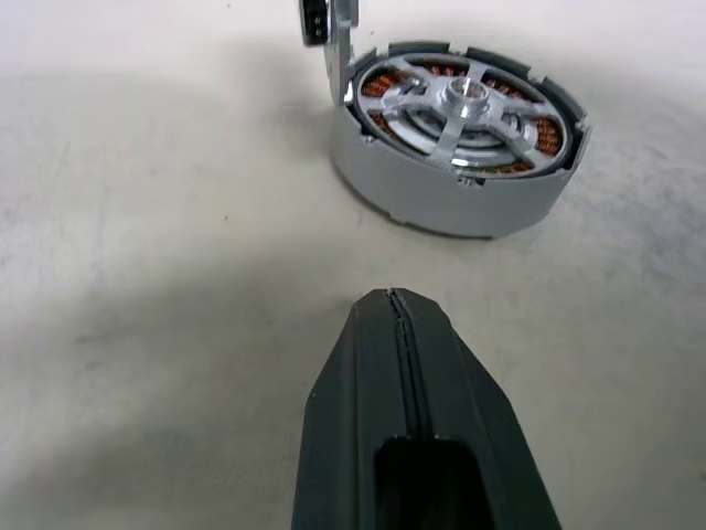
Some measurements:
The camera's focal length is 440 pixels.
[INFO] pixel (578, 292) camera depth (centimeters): 13.8
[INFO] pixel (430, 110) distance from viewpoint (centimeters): 15.1
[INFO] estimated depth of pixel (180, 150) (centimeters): 16.6
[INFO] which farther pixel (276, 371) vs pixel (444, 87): pixel (444, 87)
